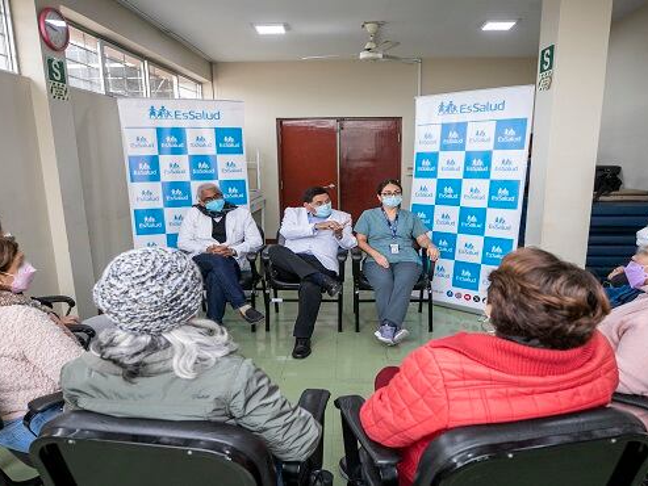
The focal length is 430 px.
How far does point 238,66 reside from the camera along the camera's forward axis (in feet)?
20.3

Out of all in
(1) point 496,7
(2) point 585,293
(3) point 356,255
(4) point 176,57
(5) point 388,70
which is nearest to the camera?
(2) point 585,293

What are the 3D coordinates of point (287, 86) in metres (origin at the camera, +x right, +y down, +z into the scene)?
(-0.53, -2.28, 6.19)

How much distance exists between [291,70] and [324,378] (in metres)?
4.91

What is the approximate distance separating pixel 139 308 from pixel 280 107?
19.0 ft

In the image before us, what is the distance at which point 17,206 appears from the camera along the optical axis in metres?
2.79

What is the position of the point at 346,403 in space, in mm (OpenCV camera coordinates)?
(67, 480, 1266)

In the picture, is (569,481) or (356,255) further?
(356,255)

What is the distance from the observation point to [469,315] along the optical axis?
3.55 m

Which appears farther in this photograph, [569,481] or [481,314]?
[481,314]

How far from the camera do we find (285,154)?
6.39 metres

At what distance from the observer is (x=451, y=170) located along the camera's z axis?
11.3 ft

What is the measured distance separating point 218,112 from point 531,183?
269cm

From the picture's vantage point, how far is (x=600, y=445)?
78 cm

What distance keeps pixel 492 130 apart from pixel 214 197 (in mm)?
2190

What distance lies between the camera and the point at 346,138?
248 inches

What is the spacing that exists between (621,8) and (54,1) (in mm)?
5076

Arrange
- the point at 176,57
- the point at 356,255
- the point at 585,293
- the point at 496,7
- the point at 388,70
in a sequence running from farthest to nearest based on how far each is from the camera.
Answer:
the point at 388,70 → the point at 176,57 → the point at 496,7 → the point at 356,255 → the point at 585,293

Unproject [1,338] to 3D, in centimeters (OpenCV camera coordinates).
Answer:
(-99, 29, 133)

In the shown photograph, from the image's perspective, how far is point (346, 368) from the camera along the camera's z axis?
8.76 feet

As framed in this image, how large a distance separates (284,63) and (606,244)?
15.4ft

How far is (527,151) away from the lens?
10.1ft

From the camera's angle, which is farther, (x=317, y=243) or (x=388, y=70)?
(x=388, y=70)
